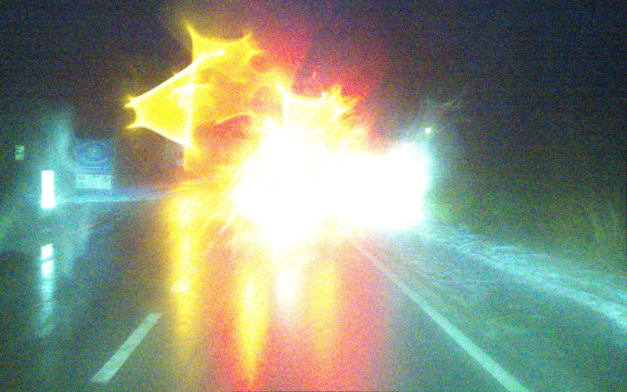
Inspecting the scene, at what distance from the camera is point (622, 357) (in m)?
9.50

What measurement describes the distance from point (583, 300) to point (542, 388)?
15.7 ft

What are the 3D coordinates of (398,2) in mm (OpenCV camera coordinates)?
(3464, -7450, 44289)

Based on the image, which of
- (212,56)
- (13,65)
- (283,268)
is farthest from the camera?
(212,56)

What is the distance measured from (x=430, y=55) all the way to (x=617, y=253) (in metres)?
22.9

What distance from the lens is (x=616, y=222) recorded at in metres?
16.6

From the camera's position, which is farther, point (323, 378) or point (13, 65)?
point (13, 65)

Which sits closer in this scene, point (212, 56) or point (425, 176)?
point (425, 176)

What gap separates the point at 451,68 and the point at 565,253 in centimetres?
2027

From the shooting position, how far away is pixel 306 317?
65.3ft

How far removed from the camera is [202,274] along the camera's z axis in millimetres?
16499

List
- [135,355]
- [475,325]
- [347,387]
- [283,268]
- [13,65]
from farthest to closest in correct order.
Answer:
[13,65] → [283,268] → [475,325] → [135,355] → [347,387]

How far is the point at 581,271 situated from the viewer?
1517 cm

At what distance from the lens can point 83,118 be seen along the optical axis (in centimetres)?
3117

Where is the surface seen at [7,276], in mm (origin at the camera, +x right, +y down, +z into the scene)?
(-8328, 2306, 30608)

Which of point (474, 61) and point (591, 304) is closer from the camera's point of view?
point (591, 304)

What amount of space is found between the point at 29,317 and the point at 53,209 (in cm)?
302

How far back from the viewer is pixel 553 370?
29.3 ft

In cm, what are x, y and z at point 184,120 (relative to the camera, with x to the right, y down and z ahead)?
(-842, -473, 7385)

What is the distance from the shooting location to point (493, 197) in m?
27.9

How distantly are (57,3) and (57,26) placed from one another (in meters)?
3.50

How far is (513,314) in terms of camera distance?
38.4 ft

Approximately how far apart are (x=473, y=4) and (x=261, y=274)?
2278 cm
